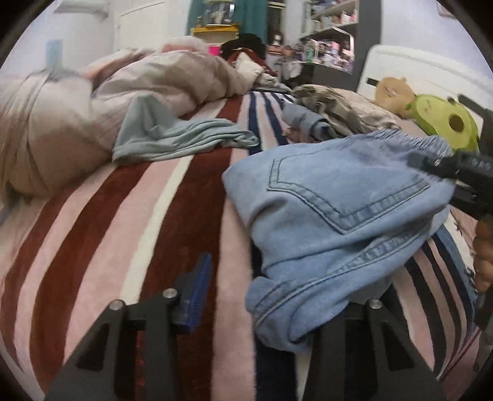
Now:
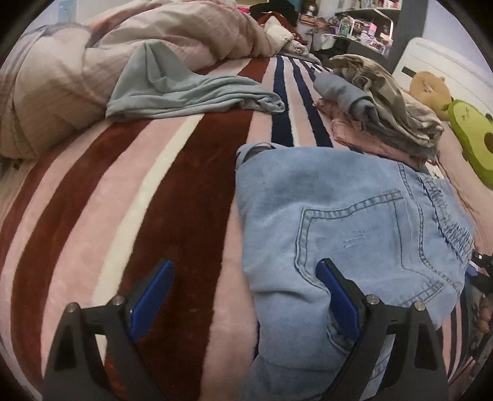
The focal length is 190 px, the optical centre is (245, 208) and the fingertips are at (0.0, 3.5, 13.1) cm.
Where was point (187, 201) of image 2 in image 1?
[191, 216]
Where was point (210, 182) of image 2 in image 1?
[206, 201]
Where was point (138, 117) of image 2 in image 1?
[139, 161]
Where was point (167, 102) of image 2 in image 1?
[162, 147]
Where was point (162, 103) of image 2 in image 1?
[158, 147]
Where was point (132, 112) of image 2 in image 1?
[135, 156]
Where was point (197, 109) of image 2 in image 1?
[187, 151]
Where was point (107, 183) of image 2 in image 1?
[124, 210]
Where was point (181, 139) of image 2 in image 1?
[179, 175]
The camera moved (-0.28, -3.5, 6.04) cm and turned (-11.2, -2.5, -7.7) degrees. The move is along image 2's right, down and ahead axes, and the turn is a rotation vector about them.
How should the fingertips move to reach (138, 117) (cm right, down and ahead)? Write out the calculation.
Match in image 1: (139, 161)
Lens distortion: too large to triangulate
Estimated depth ≈ 24.0 cm
Right of the camera ≈ -16.9 cm
Down from the camera ≈ -14.3 cm
Offset = (right, down, depth) − fingertips = (-16.9, -14.3, 24.0) − (0.0, 3.5, 13.1) = (-16.9, -17.8, 10.9) cm
Is that point where the fingertips would close? no
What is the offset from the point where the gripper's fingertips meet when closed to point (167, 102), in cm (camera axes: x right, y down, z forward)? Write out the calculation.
Match in image 1: (162, 147)
Lens distortion: too large to triangulate
Estimated depth ≈ 24.3 cm
Right of the camera ≈ -12.2 cm
Down from the camera ≈ -16.4 cm
Offset = (right, down, depth) − fingertips = (-12.2, -16.4, 24.3) − (0.0, 3.5, 13.1) = (-12.2, -19.9, 11.2) cm
Is that point where the fingertips would close? no
